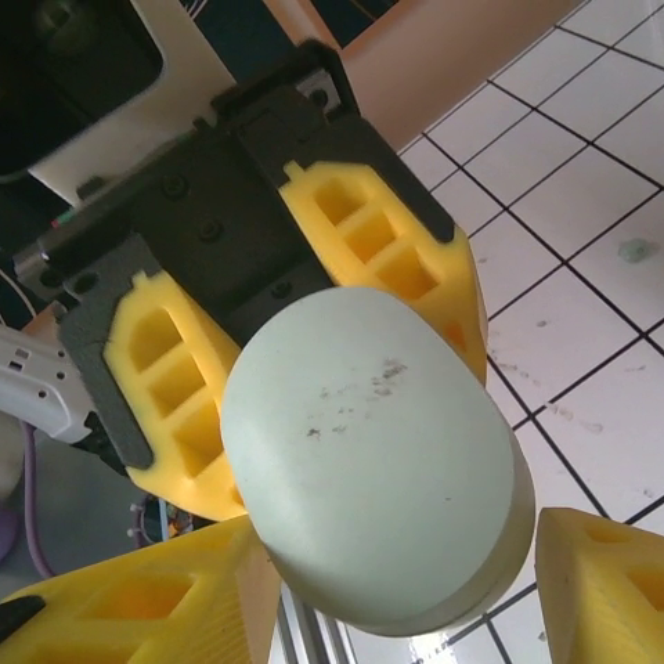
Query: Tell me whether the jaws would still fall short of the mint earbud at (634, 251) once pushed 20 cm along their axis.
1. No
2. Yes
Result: 2.
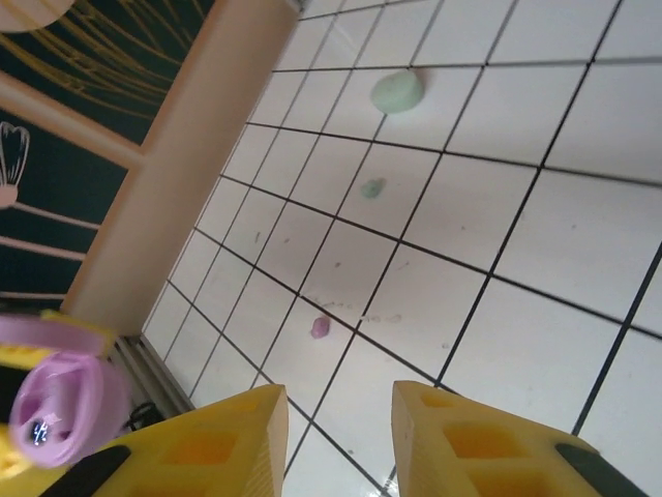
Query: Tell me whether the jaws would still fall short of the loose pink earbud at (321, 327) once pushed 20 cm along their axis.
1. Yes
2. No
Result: 1.
